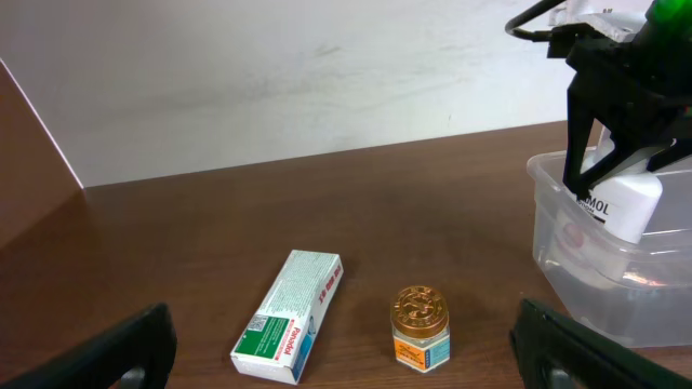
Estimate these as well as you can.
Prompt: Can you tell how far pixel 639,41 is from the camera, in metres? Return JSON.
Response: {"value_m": 0.195}

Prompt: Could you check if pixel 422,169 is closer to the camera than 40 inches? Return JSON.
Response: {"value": true}

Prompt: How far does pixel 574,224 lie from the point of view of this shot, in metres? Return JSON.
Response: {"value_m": 0.238}

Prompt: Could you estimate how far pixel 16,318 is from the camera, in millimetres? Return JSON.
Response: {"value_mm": 377}

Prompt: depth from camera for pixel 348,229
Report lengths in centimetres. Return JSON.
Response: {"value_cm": 41.8}

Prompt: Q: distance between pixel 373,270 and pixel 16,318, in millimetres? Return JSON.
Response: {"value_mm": 389}

